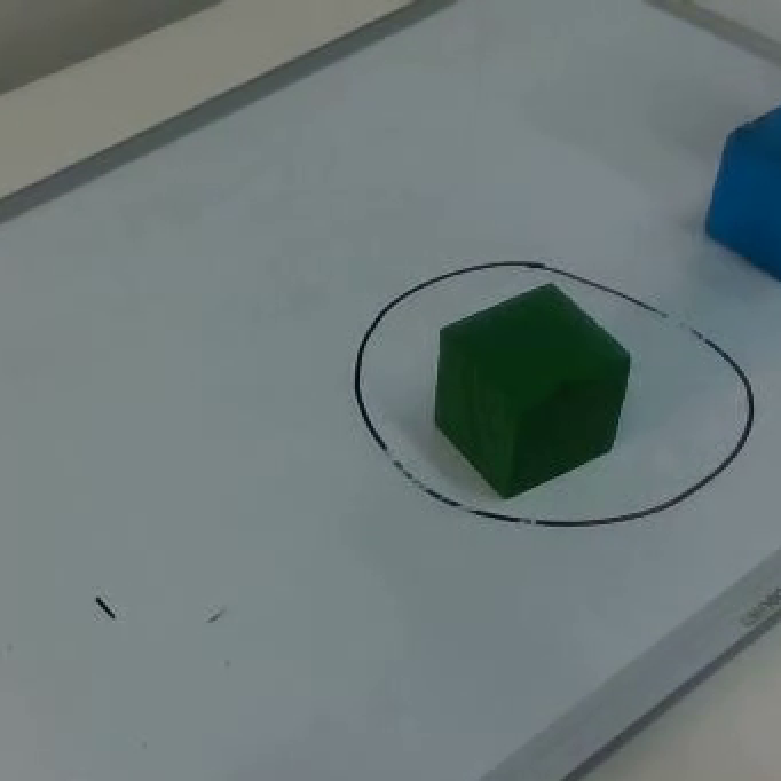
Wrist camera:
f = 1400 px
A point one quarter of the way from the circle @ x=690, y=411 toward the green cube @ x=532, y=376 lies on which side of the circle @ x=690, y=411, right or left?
Left
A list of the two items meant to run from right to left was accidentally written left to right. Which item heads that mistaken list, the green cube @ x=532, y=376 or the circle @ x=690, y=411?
The green cube
